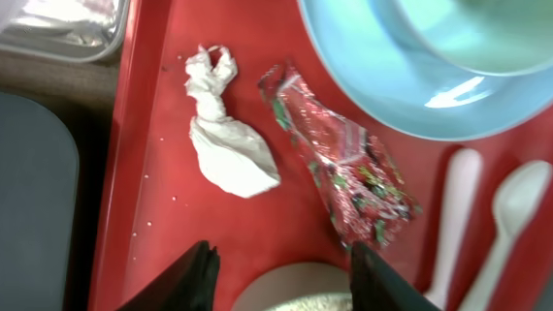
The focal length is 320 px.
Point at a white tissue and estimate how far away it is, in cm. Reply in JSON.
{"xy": [237, 163], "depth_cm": 15.4}
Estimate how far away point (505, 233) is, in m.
0.216
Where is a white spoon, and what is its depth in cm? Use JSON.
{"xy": [523, 187], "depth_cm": 20.9}
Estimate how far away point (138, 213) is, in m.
0.184
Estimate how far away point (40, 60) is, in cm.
15.7
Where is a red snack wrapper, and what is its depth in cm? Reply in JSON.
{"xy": [373, 207], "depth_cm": 20.0}
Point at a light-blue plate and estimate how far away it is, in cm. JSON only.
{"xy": [439, 102], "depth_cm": 18.7}
